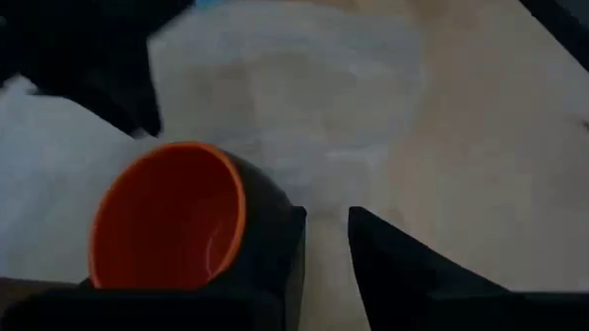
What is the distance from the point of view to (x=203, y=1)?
15.70 inches

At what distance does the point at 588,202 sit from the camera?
193 mm

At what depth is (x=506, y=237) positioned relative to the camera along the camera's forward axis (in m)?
0.198

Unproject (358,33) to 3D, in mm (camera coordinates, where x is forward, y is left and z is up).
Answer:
(306, -61, 127)

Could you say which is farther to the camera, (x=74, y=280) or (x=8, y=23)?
(x=74, y=280)

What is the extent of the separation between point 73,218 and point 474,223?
355 millimetres

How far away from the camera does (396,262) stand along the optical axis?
0.221 feet

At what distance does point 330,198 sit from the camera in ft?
0.801

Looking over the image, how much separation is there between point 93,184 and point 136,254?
0.193 meters

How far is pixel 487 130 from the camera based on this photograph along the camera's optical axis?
9.05 inches

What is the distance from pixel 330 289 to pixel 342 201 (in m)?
0.063

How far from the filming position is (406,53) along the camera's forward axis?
28.0 cm

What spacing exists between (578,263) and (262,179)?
0.187m

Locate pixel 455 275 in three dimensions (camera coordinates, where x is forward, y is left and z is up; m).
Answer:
(0.062, -0.031, -0.021)

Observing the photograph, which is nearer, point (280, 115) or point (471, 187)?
point (471, 187)

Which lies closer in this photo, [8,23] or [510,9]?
[8,23]

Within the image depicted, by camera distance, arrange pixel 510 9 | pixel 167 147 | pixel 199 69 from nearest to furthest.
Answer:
pixel 167 147
pixel 510 9
pixel 199 69

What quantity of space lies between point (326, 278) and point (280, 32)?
0.830 feet

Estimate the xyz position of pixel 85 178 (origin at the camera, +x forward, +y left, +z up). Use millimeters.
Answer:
(336, 219, -14)

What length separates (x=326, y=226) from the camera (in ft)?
0.774

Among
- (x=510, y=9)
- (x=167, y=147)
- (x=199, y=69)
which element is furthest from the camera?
(x=199, y=69)

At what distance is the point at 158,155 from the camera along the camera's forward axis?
0.558 ft

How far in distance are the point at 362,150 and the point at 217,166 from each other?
121 mm
